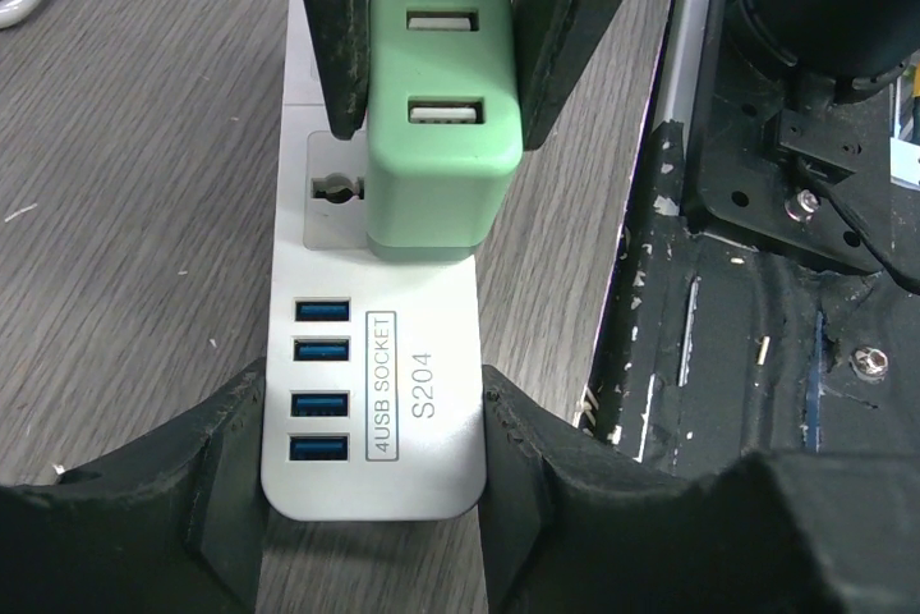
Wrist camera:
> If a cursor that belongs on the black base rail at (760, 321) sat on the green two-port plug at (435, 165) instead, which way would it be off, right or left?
left
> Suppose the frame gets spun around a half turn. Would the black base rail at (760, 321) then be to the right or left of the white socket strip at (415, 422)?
left
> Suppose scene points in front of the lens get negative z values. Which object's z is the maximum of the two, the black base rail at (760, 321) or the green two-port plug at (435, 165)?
the green two-port plug
